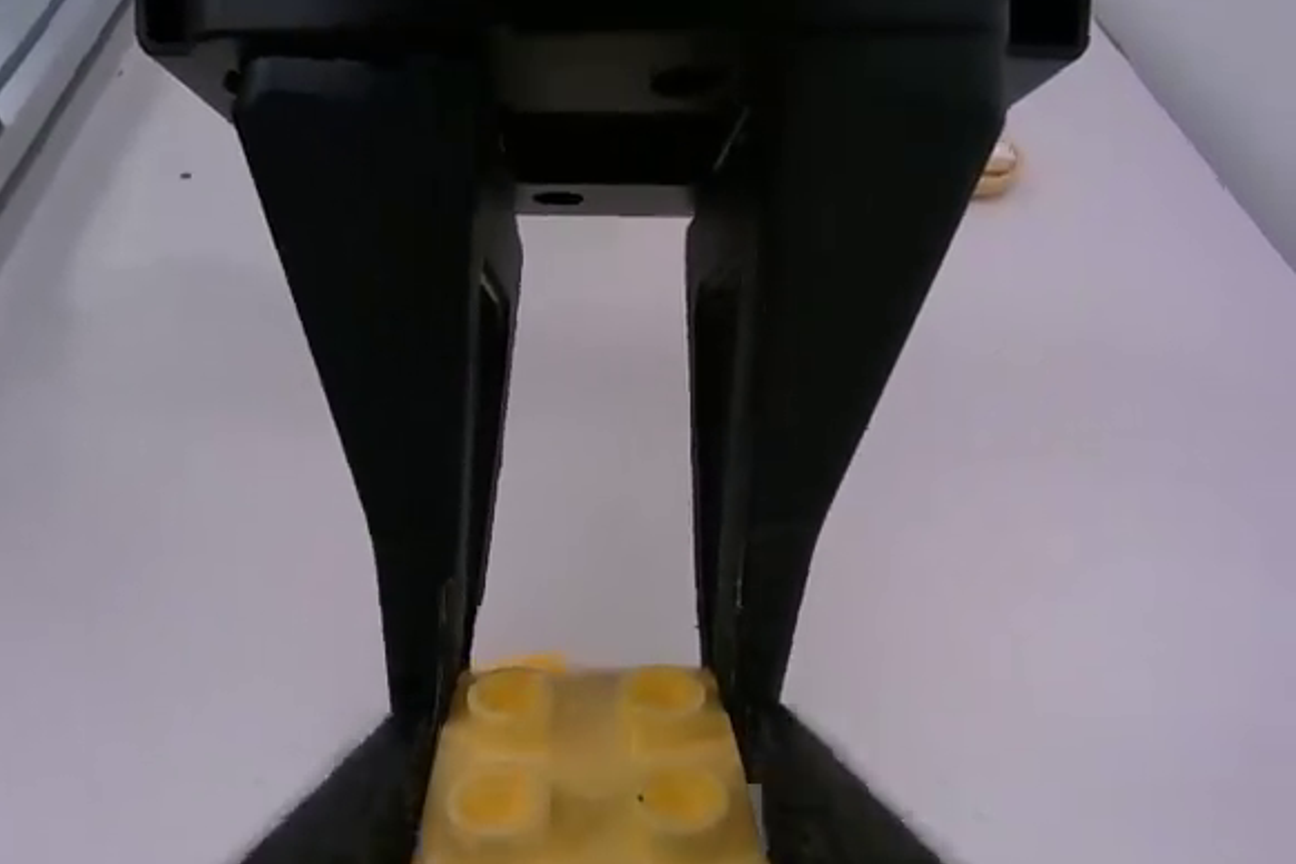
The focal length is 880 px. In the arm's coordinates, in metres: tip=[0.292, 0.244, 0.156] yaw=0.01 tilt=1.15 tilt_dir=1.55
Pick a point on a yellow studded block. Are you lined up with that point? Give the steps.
Yellow studded block: at (591, 829)
Going straight down, the gripper lands at: (592, 758)
Error right in the image ~ -0.001 m
Error up in the image ~ -0.011 m
Image right, in the arm's axes = (cos(yaw), sin(yaw)) = (cos(0.01), sin(0.01)) = (1.000, 0.010)
Image up, in the arm's axes = (-sin(yaw), cos(yaw)) = (-0.010, 1.000)
Move = error right * image right + error up * image up = -0.001 * (1.000, 0.010) + (-0.011) * (-0.010, 1.000) = (-0.001, -0.011) m
New position = tip + move = (0.292, 0.244) + (-0.001, -0.011) = (0.291, 0.233) m
Distance to move = sqrt((-0.001)**2 + (-0.011)**2) = 0.011 m
Lined up (within 0.02 m)? 0.011 < 0.02, so yes
